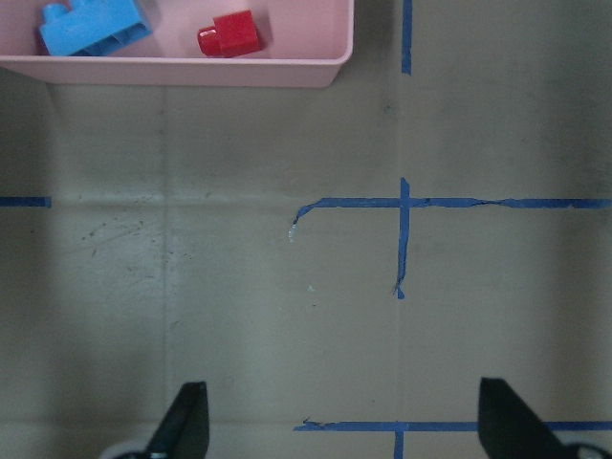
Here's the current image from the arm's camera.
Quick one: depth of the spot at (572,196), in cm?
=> ~46.9 centimetres
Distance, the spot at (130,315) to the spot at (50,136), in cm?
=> ~20.5 centimetres
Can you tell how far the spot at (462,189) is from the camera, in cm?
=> ~46.8 centimetres
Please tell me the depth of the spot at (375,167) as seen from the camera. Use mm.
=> ~467 millimetres
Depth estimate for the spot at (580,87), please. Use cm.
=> ~46.3 centimetres
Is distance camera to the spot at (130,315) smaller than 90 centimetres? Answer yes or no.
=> yes
